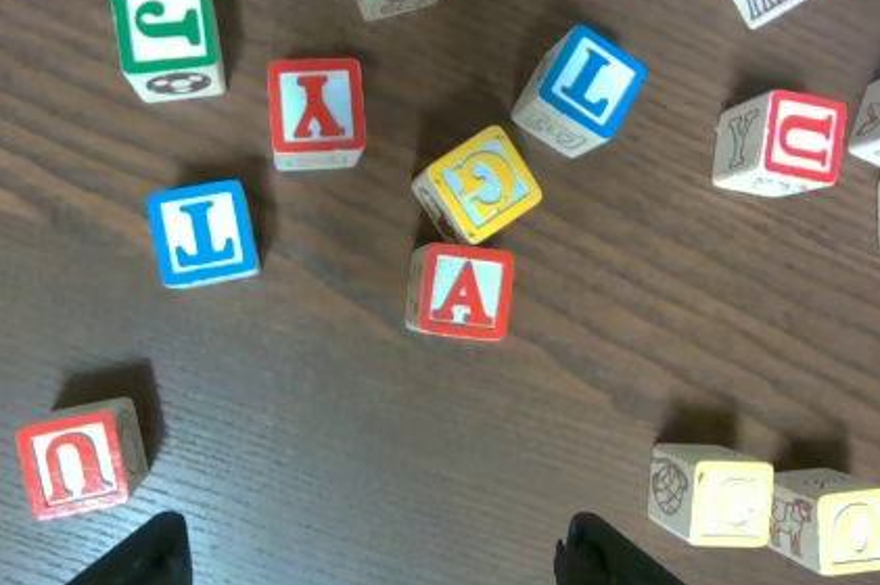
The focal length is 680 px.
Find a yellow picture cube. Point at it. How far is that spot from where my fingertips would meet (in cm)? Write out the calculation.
Where the fingertips would meet: pixel (364, 552), depth ~ 9.5 cm
Yellow picture cube: pixel (832, 510), depth ~ 24.2 cm
Forward = object depth - fingertip depth = 24.2 - 9.5 = 14.7 cm
Right of the fingertips ~ 16.7 cm
Down from the fingertips ~ 3.8 cm
Total distance = sqrt(forward**2 + right**2 + down**2) = sqrt(14.7**2 + 16.7**2 + 3.8**2) = 22.6 cm
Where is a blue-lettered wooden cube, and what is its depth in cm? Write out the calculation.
Pixel: (195, 214)
Edges: (155, 242), (252, 226)
Span in the image = sqrt((252 - 155)**2 + (242 - 226)**2) = 98 px
True span ~ 3.1 cm
Depth = focal length * true span / span in the image = 680 * 3.1 / 98 = 21.5 cm
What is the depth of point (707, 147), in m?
0.267
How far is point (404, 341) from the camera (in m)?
0.254
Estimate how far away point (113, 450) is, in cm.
21.3
